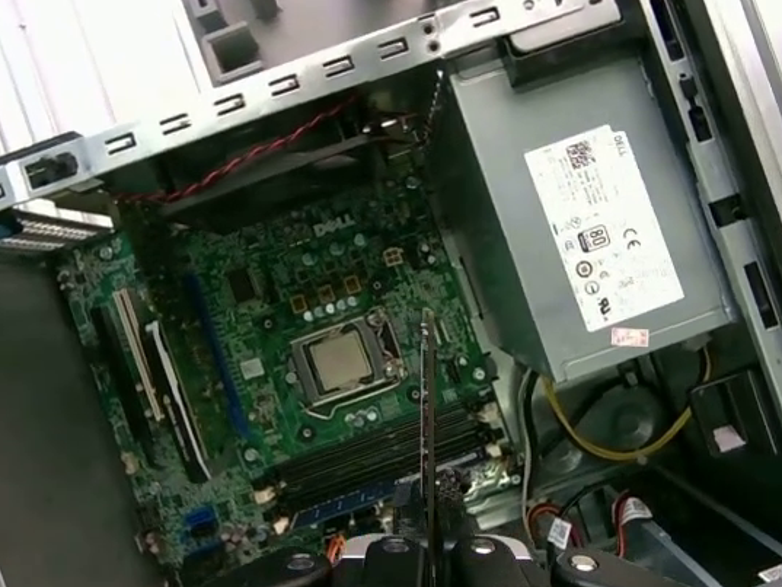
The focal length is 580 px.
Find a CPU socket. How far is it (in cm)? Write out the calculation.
Position in the image: (345, 361)
Edge pixels: (299, 383), (396, 347)
Size in the image = √((396 − 299)² + (383 − 347)²) = 103 px
Actual size ≈ 6.6 cm
Distance from the camera = focal length × actual size / size in the image = 580 × 6.6 / 103 = 37.2 cm
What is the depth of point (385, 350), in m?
0.372
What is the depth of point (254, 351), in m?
0.375
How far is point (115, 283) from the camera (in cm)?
37.4
